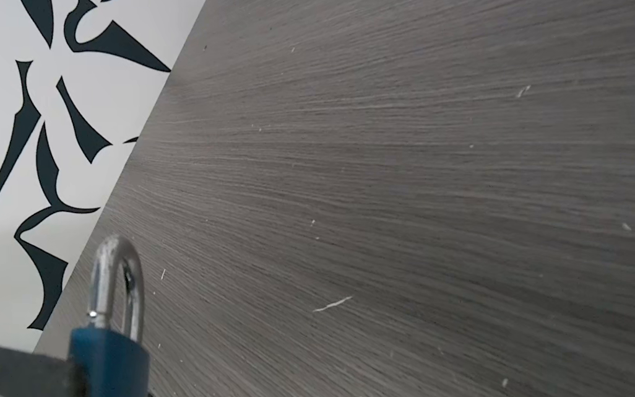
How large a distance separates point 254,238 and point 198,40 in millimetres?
367

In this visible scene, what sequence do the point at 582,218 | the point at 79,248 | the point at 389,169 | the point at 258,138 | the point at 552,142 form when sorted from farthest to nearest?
the point at 79,248, the point at 258,138, the point at 389,169, the point at 552,142, the point at 582,218

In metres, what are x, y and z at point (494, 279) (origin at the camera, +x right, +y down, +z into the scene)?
(0.067, 0.033, 0.195)

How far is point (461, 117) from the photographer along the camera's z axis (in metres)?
0.248

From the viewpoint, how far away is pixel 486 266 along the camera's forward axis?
7.89 inches

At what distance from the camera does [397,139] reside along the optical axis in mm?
266

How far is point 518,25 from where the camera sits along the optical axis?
0.257m

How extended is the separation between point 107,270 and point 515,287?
0.159 meters

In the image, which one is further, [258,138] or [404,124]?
[258,138]

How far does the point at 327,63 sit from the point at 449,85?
0.364ft

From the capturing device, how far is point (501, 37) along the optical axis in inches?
10.22

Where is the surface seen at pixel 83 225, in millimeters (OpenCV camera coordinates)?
(-360, 34, 577)

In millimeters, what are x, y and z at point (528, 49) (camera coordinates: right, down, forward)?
(90, -62, 246)

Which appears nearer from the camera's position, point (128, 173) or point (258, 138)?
point (258, 138)

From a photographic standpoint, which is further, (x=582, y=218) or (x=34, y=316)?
(x=34, y=316)

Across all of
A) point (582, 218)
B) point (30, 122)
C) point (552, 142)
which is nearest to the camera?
point (582, 218)

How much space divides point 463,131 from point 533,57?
0.039 m

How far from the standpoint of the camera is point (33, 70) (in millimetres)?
515

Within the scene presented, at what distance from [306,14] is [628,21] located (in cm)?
23.8

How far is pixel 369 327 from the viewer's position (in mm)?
213

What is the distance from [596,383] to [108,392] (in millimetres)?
155

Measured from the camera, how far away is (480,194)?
219 mm

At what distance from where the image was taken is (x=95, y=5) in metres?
0.566
